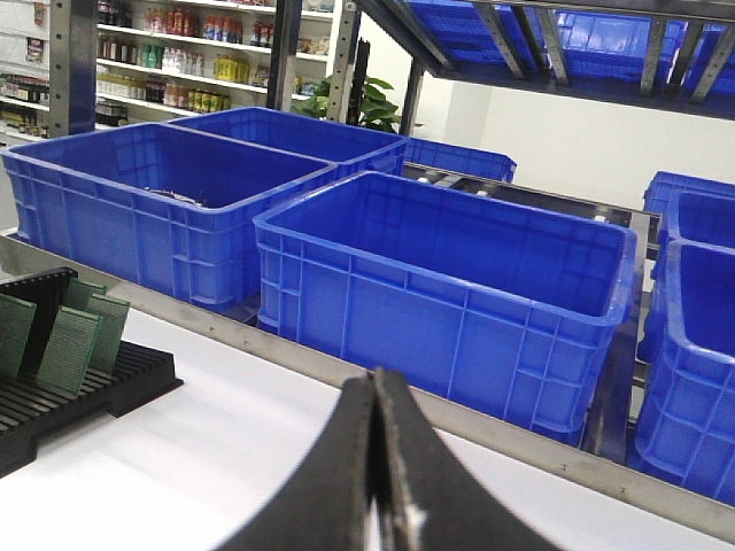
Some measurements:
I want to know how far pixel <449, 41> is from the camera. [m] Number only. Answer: 2.158
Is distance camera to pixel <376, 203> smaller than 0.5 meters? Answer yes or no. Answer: No
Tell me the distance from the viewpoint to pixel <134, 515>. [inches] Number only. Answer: 18.0
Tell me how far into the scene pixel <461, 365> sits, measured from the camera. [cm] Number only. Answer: 62.4
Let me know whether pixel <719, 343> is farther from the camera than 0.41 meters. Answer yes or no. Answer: Yes
